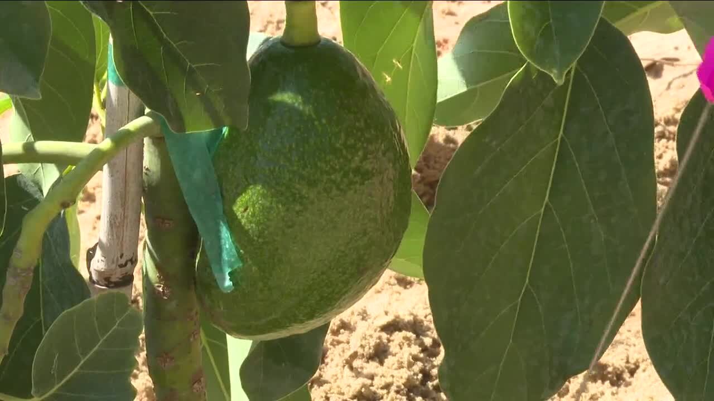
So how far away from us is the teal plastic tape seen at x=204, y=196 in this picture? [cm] 51.6 cm
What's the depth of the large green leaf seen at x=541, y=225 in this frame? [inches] 22.4 in
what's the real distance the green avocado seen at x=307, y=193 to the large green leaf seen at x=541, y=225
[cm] 11.5 cm
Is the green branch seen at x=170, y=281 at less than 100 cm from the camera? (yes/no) yes
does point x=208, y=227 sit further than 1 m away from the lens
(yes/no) no
